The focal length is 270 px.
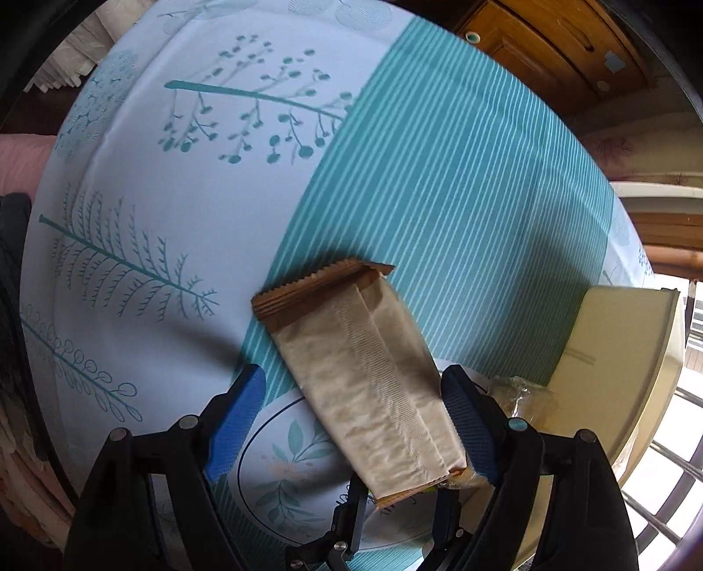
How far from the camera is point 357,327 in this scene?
10.7cm

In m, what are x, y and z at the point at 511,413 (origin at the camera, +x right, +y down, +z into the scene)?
(0.089, 0.063, 0.119)

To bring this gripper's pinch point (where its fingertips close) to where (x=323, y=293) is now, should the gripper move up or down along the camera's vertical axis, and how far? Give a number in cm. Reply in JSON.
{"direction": "up", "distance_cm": 3.7}

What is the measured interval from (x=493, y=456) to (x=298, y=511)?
152 millimetres

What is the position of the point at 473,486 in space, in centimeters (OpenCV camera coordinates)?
(7.8, 11.8, 12.6)

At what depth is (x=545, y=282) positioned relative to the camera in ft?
0.466

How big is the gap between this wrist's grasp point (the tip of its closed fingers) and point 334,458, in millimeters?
59

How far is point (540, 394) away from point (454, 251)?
3.84 inches

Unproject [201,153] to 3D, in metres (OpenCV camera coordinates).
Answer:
(-0.070, -0.068, 0.100)

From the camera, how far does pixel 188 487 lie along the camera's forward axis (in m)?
0.045

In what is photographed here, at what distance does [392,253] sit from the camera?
123mm

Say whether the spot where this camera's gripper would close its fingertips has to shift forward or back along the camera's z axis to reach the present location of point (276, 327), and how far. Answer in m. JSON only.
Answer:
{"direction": "back", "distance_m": 0.019}

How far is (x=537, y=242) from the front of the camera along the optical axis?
13.6 cm

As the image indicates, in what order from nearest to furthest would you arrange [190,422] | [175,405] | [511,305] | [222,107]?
[190,422], [222,107], [175,405], [511,305]

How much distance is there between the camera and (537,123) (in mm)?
124

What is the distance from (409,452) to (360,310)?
0.242 ft

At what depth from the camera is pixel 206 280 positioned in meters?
0.111

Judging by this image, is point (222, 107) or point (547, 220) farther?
point (547, 220)

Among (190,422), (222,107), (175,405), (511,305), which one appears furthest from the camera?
(511,305)

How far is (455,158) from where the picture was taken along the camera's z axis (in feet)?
0.393

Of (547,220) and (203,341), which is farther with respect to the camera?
(547,220)

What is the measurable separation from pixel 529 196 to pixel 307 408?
7.00 inches

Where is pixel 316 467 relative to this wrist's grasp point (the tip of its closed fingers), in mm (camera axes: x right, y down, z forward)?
(-19, 66, 7)

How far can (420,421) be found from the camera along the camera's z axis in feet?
0.363

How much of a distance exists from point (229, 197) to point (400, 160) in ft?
0.267

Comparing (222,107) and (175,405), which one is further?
(175,405)

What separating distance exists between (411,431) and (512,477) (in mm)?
67
